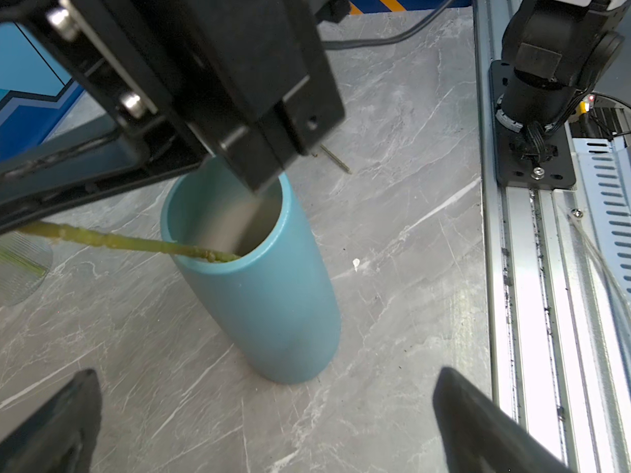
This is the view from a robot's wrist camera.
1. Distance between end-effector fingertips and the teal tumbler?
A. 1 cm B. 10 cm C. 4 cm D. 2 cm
B. 10 cm
